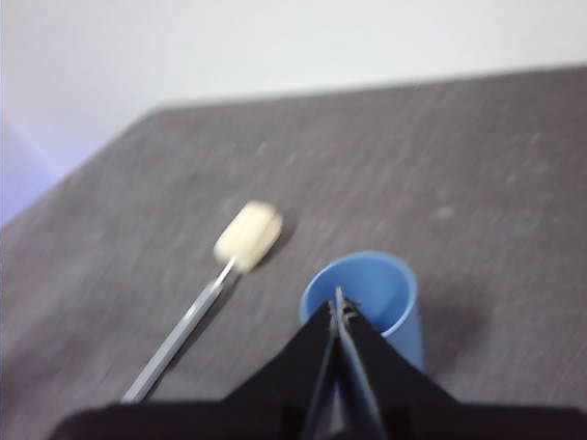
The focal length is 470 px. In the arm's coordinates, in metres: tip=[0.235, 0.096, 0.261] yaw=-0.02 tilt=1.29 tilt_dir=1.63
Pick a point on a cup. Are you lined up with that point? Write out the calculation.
Cup: at (363, 300)
Where the gripper would land, going straight down: below the picture
Gap right in the picture ≈ -0.023 m
Gap up in the picture ≈ 0.174 m
Picture right, in the arm's axes = (cos(yaw), sin(yaw)) = (cos(-0.02), sin(-0.02)) = (1.000, -0.020)
Picture up, in the arm's axes = (-sin(yaw), cos(yaw)) = (0.020, 1.000)
Move = gap right · picture right + gap up · picture up = -0.023 · (1.000, -0.020) + 0.174 · (0.020, 1.000) = (-0.020, 0.174) m
Goal = tip + move = (0.235, 0.096) + (-0.020, 0.174) = (0.215, 0.270) m
Length of the move = √((-0.020)² + 0.174²) = 0.175 m
Lined up (within 0.02 m)? 0.175 ≥ 0.02, so no
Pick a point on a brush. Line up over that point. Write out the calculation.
Brush: at (211, 292)
Where the gripper would land, going straight down: below the picture
Gap right in the picture ≈ -0.207 m
Gap up in the picture ≈ 0.278 m
Picture right, in the arm's axes = (cos(yaw), sin(yaw)) = (cos(-0.02), sin(-0.02)) = (1.000, -0.020)
Picture up, in the arm's axes = (-sin(yaw), cos(yaw)) = (0.020, 1.000)
Move = gap right · picture right + gap up · picture up = -0.207 · (1.000, -0.020) + 0.278 · (0.020, 1.000) = (-0.201, 0.282) m
Goal = tip + move = (0.235, 0.096) + (-0.201, 0.282) = (0.034, 0.378) m
Length of the move = √((-0.201)² + 0.282²) = 0.346 m
Lined up to begin with (within 0.02 m)? 0.346 ≥ 0.02, so no
